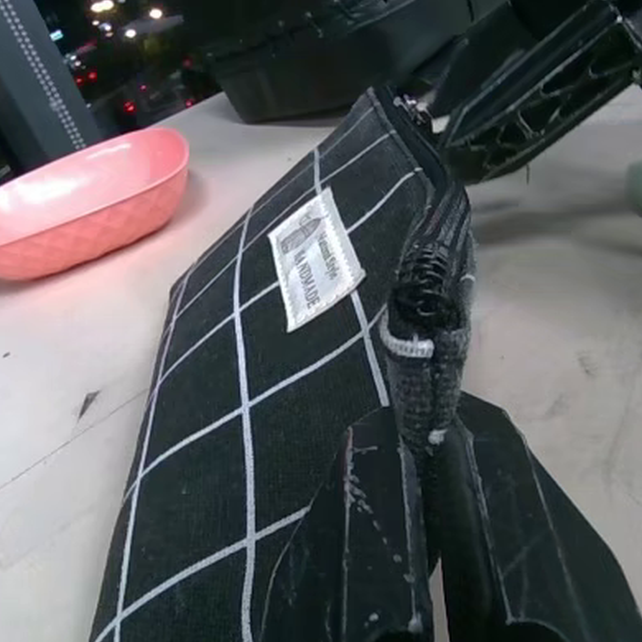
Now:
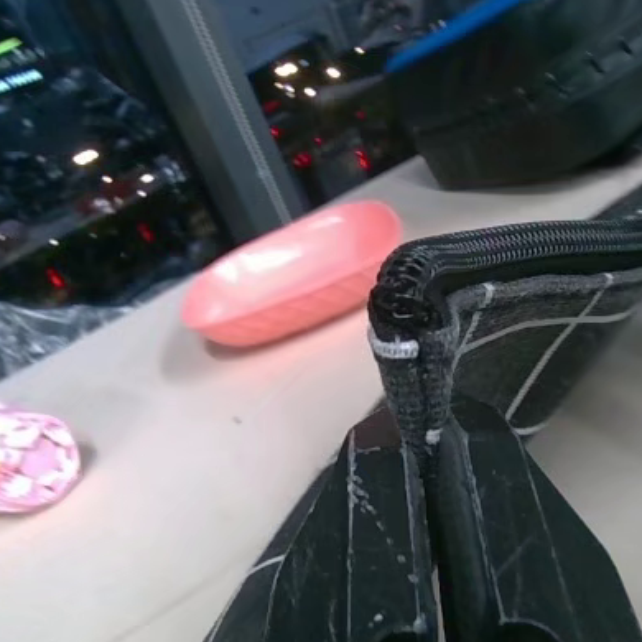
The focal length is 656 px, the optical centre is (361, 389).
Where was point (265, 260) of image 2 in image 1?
[45, 189]
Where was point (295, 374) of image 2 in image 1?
[73, 305]
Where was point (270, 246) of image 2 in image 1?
[51, 174]
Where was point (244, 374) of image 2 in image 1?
[18, 309]
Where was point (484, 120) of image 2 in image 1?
[277, 47]
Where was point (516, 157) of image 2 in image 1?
[310, 86]
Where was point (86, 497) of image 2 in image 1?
out of view
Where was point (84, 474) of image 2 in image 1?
out of view
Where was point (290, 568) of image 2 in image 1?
on the gripper
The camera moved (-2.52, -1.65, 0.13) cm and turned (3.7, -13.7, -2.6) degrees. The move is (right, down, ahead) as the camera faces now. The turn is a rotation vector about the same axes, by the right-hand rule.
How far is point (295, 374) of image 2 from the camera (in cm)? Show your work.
Same point in image 1: (73, 305)
Lens distortion: small
Corrected for the turn = (73, 305) rotated by (-3.7, 13.7, 2.6) degrees = (249, 344)
Disparity in x = 249 − 295 = -46 px
Pixels from centre = 249 − 361 = -112 px
Depth = (focal length × move right − pixels from centre × move ahead) / disparity = (656 × (-2.52) − (-112) × 0.13) / (-46) = (-1653.12 − (-14.56)) / (-46) = -1638.56 / (-46) = 35.6 cm
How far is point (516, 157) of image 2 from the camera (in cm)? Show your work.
Same point in image 1: (310, 86)
Lens distortion: small
Corrected for the turn = (310, 86) rotated by (-3.7, 13.7, 2.6) degrees = (480, 134)
Disparity in x = 480 − 516 = -36 px
Pixels from centre = 480 − 361 = 119 px
Depth = (focal length × move right − pixels from centre × move ahead) / disparity = (656 × (-2.52) − 119 × 0.13) / (-36) = (-1653.12 − 15.47) / (-36) = -1668.59 / (-36) = 46.3 cm
